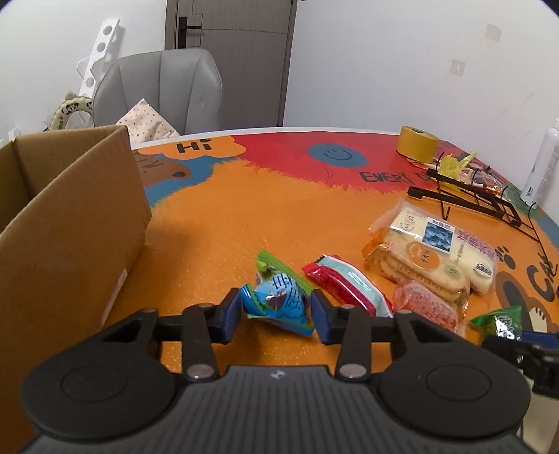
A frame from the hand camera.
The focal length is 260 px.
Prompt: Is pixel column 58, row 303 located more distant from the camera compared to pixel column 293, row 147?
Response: no

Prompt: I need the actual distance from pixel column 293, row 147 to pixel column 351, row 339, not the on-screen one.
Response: 362 mm

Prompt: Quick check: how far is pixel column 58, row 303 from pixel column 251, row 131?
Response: 423 mm

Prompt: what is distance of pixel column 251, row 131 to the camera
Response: 445 mm

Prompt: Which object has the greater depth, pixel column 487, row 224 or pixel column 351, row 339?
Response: pixel column 487, row 224

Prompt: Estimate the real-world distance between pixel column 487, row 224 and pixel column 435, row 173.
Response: 120 mm

